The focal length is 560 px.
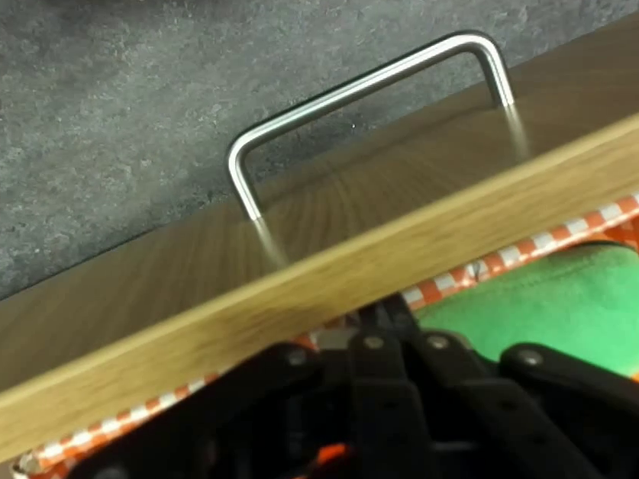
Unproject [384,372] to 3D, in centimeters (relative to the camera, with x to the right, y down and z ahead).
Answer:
(1.3, 2.7, 11.4)

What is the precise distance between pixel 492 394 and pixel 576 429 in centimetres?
2.3

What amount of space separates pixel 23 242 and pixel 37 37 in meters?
0.353

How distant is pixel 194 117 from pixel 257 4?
21.0 cm

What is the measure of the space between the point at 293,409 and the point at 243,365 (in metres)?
0.014

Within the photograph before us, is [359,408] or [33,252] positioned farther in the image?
[33,252]

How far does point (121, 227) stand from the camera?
97.7cm

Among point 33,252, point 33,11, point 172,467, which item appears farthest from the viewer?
point 33,252

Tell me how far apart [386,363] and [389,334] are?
15 millimetres

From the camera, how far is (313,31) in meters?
0.929

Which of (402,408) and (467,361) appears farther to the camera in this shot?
(467,361)

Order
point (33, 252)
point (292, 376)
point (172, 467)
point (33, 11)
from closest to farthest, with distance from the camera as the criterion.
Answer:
point (172, 467)
point (292, 376)
point (33, 11)
point (33, 252)

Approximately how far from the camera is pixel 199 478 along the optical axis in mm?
87

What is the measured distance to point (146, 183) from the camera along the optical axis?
0.962m

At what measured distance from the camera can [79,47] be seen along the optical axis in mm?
895

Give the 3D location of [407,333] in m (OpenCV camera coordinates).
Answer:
(0.021, 0.023, 0.138)

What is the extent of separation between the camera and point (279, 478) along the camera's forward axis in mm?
116

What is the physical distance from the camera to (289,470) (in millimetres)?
119

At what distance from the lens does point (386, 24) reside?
93.9 cm

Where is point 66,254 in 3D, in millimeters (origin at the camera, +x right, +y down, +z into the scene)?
(-459, 27, 979)

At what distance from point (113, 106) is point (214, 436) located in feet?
3.051

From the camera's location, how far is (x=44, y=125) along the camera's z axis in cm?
92.0

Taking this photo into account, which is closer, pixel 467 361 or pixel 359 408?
pixel 359 408
